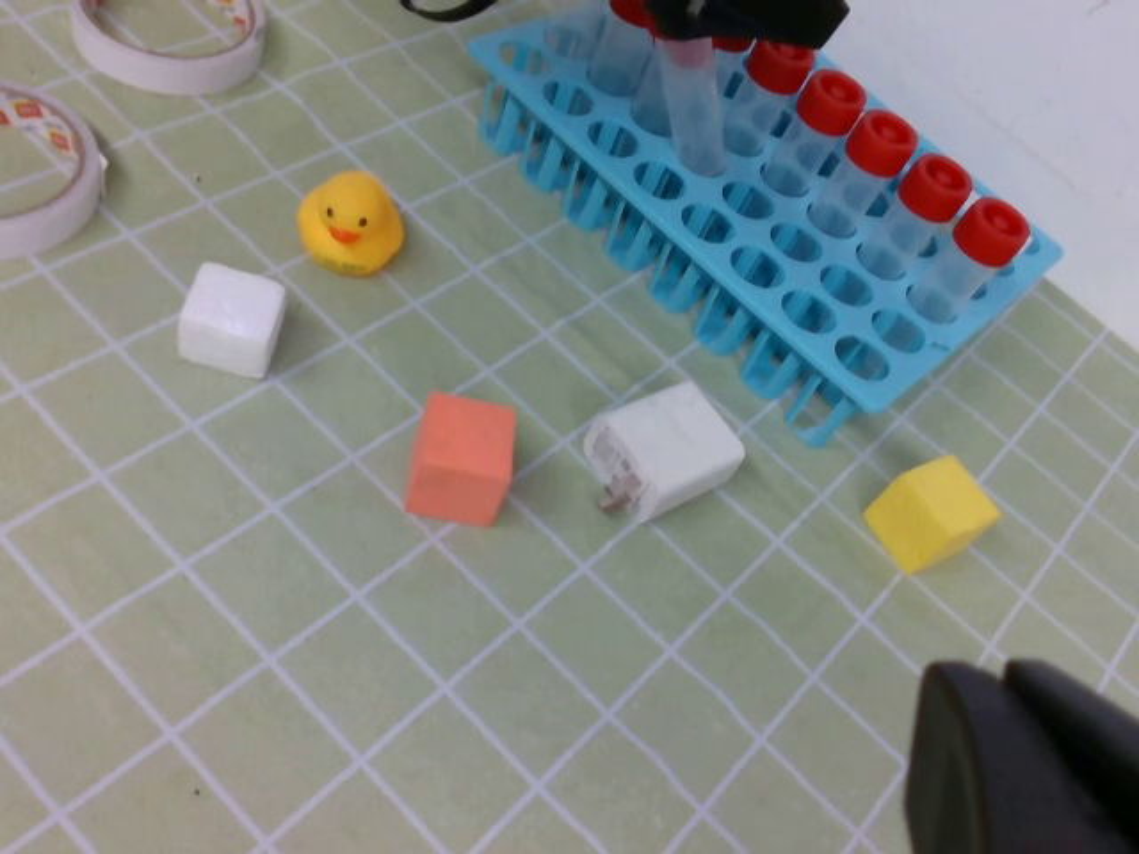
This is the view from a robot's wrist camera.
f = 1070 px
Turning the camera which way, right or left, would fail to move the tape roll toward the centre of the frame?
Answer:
right
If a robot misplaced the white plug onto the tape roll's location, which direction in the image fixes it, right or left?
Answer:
right
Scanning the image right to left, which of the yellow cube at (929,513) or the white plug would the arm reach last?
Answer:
the white plug
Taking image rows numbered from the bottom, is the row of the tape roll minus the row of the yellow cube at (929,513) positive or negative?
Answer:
positive
